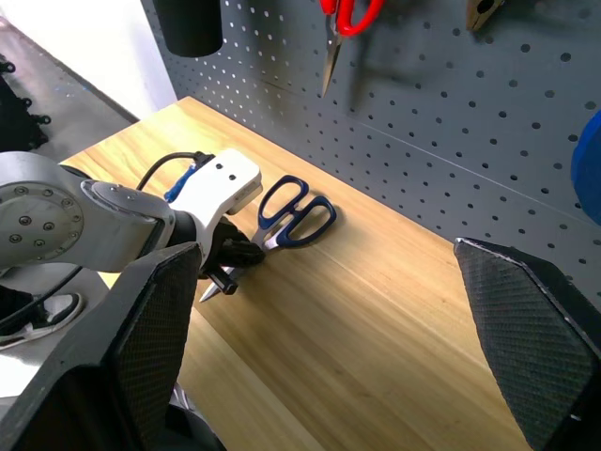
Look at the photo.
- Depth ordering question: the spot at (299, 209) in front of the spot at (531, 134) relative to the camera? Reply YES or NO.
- NO
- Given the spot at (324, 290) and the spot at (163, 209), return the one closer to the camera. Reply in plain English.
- Between the spot at (324, 290) and the spot at (163, 209), the one more in the foreground is the spot at (163, 209).
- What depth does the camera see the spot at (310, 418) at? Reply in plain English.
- The estimated depth of the spot at (310, 418) from the camera is 0.308 metres.
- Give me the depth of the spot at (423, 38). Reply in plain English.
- From the lens, the spot at (423, 38) is about 0.294 metres away.
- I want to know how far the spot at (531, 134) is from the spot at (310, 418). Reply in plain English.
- The real-world distance between the spot at (531, 134) and the spot at (310, 418) is approximately 0.290 metres.
